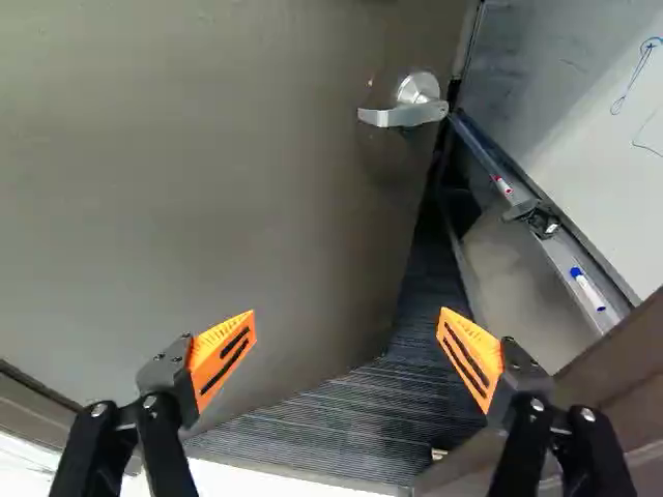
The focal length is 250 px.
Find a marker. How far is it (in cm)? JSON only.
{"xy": [576, 273], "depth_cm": 57.9}
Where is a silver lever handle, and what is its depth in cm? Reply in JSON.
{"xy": [420, 106], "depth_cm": 37.9}
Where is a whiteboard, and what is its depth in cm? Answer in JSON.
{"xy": [563, 87], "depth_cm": 70.8}
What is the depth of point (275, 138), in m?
0.389
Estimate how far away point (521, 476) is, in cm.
7.9
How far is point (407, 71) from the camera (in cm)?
40.1
